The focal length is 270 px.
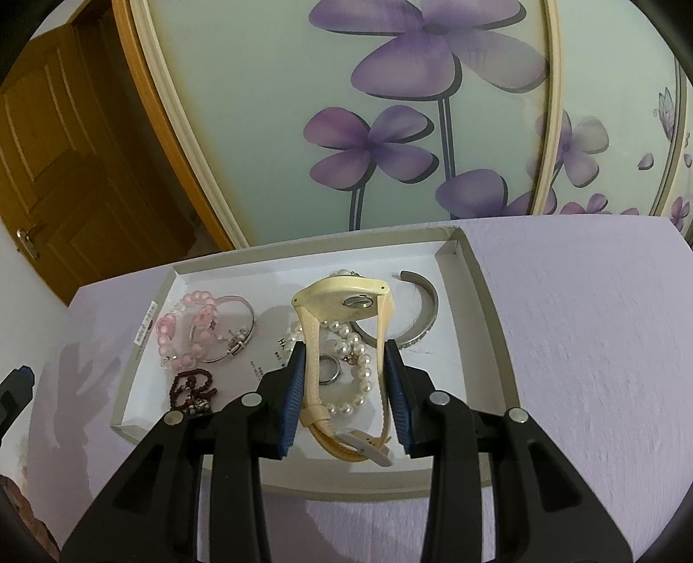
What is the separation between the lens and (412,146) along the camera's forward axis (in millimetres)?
502

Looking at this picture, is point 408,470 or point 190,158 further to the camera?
point 190,158

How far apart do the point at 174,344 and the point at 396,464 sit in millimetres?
218

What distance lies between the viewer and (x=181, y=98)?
15.36 inches

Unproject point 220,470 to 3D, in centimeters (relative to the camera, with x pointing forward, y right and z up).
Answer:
(4.7, -3.1, -4.6)

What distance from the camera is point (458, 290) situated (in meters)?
0.194

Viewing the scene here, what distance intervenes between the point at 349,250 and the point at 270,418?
17.6cm

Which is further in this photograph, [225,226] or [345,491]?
[225,226]

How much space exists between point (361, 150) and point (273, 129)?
0.191 metres

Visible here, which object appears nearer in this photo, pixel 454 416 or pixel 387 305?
pixel 454 416

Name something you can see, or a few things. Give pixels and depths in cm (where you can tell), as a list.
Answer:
- pearl bracelet [355,351]
- silver cuff [422,312]: 19.0 cm
- pink bead bracelet [182,333]
- shallow white tray [477,306]: 17.4 cm
- wooden door [52,143]
- dark bead bracelet [190,389]

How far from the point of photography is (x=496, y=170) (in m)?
0.522

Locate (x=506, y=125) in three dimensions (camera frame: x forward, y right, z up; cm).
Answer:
(43.2, 34.9, 33.9)

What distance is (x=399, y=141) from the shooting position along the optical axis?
49.5 centimetres

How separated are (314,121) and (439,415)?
1.788ft

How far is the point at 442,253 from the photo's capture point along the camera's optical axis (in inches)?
8.61

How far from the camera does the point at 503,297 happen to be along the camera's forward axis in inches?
7.28

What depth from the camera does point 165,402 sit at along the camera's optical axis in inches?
6.87
